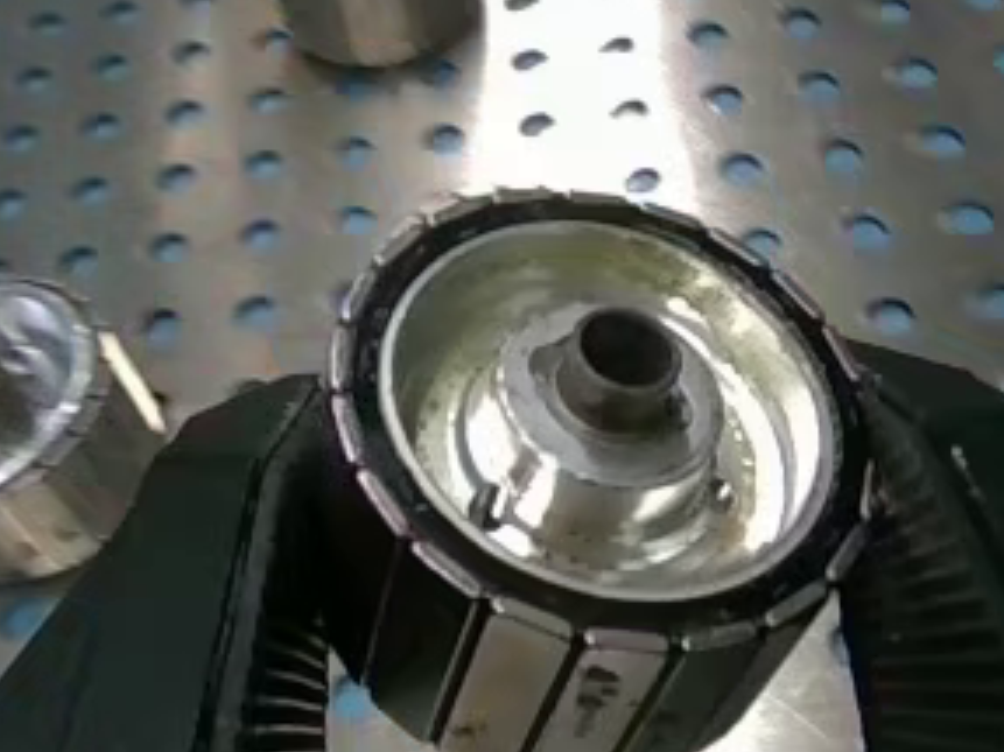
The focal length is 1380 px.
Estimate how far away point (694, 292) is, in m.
0.100
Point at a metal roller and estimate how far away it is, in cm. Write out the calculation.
Pixel: (599, 487)
Edge pixels: (337, 489), (862, 489)
Span in pixels = 862 - 337 = 525 px
True span ≈ 3.3 cm
Depth = focal length · true span / span in pixels = 1380 · 3.3 / 525 = 8.7 cm
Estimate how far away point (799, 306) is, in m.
0.097
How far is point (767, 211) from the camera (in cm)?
22.6
